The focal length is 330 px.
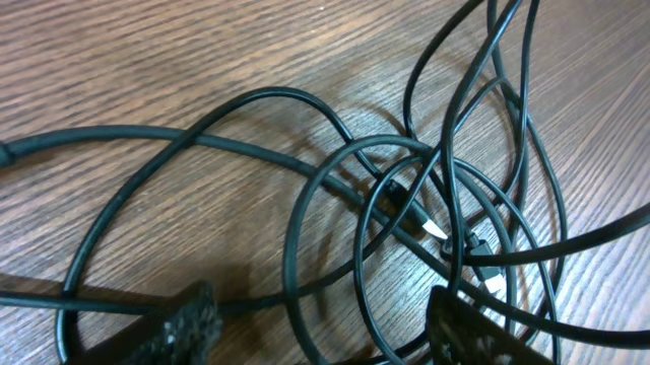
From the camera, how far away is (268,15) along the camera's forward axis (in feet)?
0.427

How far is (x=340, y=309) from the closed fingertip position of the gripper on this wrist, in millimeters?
31

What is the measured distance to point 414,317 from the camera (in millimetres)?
135

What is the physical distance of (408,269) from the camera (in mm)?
138

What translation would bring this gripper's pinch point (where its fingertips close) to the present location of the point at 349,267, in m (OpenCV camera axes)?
(0.010, -0.002, 0.028)

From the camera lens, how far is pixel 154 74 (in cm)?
10.9

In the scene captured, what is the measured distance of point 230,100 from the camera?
0.378 feet

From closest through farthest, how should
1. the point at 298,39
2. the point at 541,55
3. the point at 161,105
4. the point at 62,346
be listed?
the point at 62,346
the point at 161,105
the point at 298,39
the point at 541,55

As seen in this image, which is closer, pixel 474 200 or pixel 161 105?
pixel 161 105

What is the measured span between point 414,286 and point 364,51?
105 mm

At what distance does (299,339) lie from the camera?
0.366ft

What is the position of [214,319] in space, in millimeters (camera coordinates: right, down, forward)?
(-33, 40, 96)

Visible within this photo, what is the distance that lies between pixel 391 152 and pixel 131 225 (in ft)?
0.334

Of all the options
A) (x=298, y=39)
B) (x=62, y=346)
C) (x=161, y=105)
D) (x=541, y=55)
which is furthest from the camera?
(x=541, y=55)

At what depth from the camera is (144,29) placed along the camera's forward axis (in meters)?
0.110

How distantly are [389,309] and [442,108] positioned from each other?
0.098 meters

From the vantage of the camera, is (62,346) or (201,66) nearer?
(62,346)

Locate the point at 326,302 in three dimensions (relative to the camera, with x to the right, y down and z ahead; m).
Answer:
(0.000, 0.044, 0.120)

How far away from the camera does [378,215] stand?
0.134m

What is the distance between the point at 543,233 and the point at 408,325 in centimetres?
10.2

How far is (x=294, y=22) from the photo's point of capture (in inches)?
5.30

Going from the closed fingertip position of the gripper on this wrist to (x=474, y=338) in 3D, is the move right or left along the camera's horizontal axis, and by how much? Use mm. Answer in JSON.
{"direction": "right", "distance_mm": 32}

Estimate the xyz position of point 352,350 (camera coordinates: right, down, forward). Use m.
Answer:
(0.010, 0.062, 0.122)

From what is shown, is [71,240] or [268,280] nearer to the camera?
[71,240]

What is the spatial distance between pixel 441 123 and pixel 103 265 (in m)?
0.147

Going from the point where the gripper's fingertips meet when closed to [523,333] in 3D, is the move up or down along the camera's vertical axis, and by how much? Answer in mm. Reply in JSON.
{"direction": "down", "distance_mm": 40}
